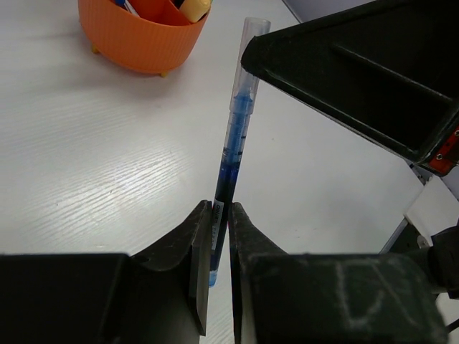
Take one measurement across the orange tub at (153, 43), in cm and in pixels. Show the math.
True size ≈ 12.9 cm
Edge pixels: (87, 37), (197, 37)
Apparent size = 197 - 87 = 110 px
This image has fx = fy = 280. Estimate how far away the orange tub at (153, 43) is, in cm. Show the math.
Depth = focal length · true size / apparent size = 280 · 12.9 / 110 = 32.8 cm
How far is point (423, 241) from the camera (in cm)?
48.6
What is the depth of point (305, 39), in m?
0.11
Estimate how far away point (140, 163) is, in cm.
32.2
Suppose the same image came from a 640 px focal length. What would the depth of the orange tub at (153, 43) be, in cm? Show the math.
Depth = focal length · true size / apparent size = 640 · 12.9 / 110 = 75.1 cm
